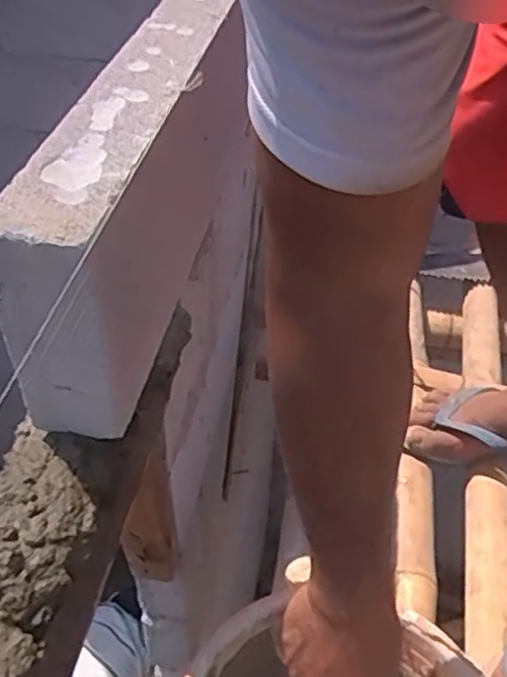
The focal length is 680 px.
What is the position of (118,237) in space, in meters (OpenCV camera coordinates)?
(-0.089, -0.066, 0.446)

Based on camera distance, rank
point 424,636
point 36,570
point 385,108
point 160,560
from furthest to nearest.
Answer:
point 160,560
point 424,636
point 36,570
point 385,108

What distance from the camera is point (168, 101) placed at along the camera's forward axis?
54.4cm

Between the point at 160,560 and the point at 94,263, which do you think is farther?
the point at 160,560

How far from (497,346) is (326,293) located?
2.527 ft

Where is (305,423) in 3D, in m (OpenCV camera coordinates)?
(0.031, 0.051, 0.405)

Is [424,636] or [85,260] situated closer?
[85,260]

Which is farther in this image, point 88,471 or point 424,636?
point 424,636

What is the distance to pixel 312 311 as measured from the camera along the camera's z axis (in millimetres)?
366

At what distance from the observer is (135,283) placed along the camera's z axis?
51.2 centimetres

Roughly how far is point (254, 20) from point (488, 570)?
723 millimetres

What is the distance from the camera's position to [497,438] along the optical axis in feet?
2.854

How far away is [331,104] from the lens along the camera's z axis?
280mm

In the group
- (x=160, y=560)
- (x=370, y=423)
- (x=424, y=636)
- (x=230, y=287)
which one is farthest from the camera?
(x=230, y=287)

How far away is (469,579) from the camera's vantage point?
80.8 centimetres

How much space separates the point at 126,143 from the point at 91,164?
0.038 metres

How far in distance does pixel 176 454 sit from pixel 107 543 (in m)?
0.256

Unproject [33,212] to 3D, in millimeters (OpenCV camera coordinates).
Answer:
(-138, -79, 426)

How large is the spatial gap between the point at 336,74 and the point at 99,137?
0.905 feet

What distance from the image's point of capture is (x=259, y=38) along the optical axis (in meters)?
0.285

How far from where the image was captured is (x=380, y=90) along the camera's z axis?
10.64 inches

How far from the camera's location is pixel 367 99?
0.274m

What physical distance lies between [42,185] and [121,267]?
7.3 centimetres
